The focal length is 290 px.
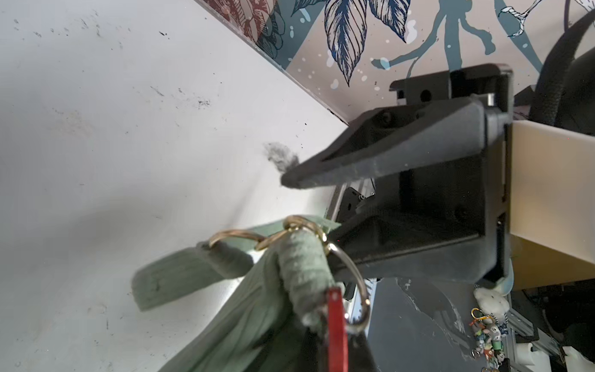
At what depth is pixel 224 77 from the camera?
55.7 cm

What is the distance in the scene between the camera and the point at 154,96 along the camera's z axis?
47.8 cm

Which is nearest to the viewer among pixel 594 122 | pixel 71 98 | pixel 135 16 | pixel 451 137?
pixel 451 137

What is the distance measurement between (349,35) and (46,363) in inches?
25.04

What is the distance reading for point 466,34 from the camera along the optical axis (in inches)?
19.63

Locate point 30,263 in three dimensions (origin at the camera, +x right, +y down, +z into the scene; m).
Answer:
(-0.273, 0.074, 0.347)

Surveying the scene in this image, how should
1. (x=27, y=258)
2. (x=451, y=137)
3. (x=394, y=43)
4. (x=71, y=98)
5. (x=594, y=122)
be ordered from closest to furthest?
(x=451, y=137)
(x=594, y=122)
(x=27, y=258)
(x=71, y=98)
(x=394, y=43)

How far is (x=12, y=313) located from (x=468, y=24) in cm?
72.7

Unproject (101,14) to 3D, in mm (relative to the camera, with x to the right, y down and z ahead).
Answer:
(-300, -252, 488)

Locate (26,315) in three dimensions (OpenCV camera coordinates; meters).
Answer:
(-0.263, 0.118, 0.332)

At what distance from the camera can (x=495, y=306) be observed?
0.638m

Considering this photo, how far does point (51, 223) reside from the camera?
0.367m

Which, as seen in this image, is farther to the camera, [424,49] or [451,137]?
[424,49]

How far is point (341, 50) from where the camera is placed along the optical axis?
62.4cm

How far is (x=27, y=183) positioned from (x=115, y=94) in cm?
15.1

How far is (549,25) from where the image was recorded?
435 mm

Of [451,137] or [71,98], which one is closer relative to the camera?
[451,137]

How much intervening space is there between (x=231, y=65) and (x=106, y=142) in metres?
0.256

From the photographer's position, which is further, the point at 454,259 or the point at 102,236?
the point at 102,236

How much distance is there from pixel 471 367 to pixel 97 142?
0.768 metres

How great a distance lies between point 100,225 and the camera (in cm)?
38.6

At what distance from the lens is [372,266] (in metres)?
0.113

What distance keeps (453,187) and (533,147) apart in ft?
0.115
